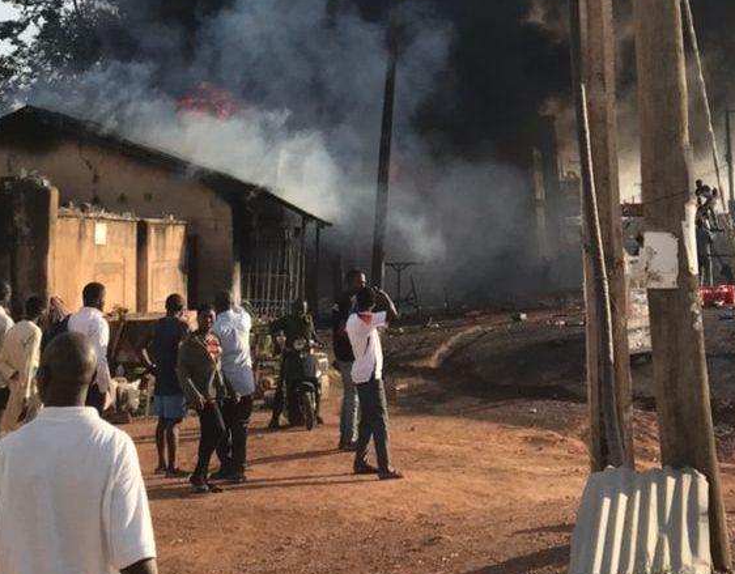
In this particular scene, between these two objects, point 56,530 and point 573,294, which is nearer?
point 56,530

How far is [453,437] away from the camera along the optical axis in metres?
11.1

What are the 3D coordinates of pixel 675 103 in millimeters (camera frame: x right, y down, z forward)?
(1500, -891, 4770)

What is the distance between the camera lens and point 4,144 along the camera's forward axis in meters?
20.6

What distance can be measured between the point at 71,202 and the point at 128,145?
1.49 meters

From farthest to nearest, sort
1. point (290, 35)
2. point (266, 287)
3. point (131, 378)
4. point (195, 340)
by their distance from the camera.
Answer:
point (290, 35) > point (266, 287) > point (131, 378) > point (195, 340)

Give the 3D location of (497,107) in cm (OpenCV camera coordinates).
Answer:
(373, -515, 2855)

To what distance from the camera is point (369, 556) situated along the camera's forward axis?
21.0 feet

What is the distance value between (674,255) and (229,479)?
17.3 ft

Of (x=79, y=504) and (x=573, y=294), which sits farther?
(x=573, y=294)

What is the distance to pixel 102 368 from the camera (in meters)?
8.92

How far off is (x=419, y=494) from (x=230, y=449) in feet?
5.61

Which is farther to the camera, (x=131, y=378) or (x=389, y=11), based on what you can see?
(x=389, y=11)

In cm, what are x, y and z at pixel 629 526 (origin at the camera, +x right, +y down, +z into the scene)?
(112, 102, 431)

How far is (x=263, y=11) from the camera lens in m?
27.7

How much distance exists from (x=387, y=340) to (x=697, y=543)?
15.0 metres

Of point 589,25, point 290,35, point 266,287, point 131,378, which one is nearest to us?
point 589,25

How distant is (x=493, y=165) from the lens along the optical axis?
1160 inches

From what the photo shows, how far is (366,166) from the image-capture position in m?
26.9

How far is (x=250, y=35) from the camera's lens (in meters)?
27.1

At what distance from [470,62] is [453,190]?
3694 millimetres

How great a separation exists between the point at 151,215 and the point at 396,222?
9.49m

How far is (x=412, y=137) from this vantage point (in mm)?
28206
